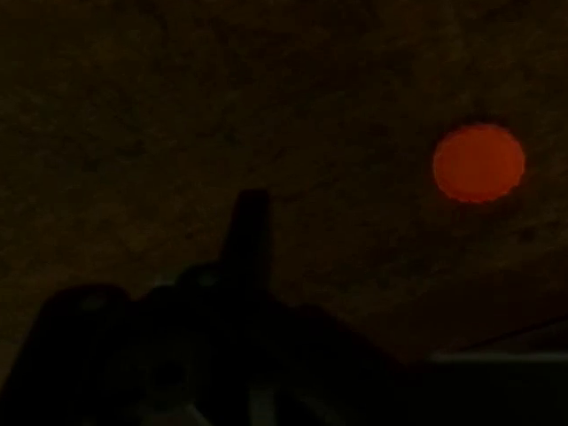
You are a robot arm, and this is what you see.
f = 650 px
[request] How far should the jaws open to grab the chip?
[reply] ~0.032 m
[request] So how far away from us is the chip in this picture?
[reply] ~0.225 m
